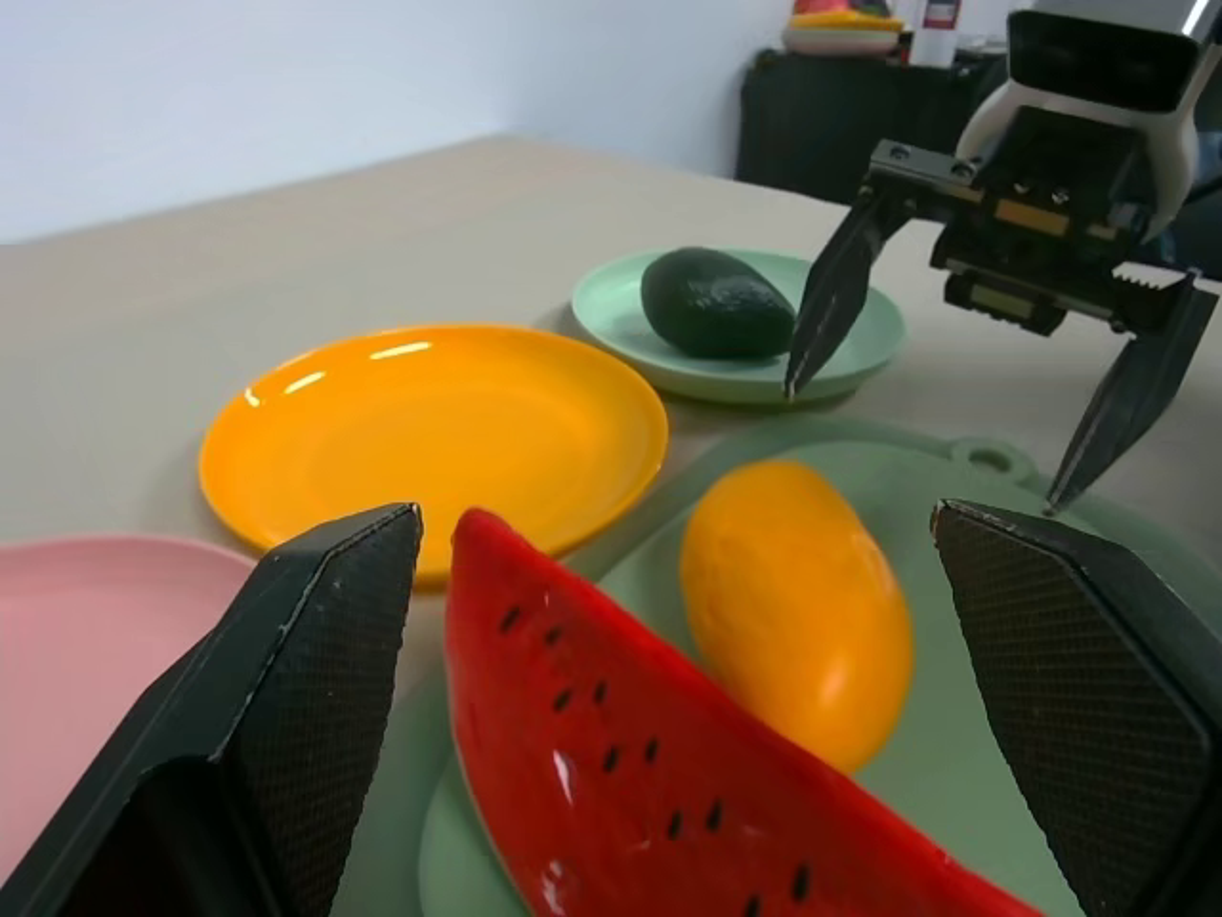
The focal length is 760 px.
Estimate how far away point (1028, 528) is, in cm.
8.3
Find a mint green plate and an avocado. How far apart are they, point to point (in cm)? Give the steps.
Mint green plate: pixel (608, 310), depth ≈ 46.9 cm
Avocado: pixel (707, 300), depth ≈ 39.0 cm
Difference across the image ≈ 5.3 cm
Depth difference = 46.9 − 39.0 = 7.9 cm
Distance = √(difference across the image² + depth difference²) = √(5.3² + 7.9²) = 9.5 cm
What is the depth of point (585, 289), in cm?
46.8
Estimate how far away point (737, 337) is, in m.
0.40
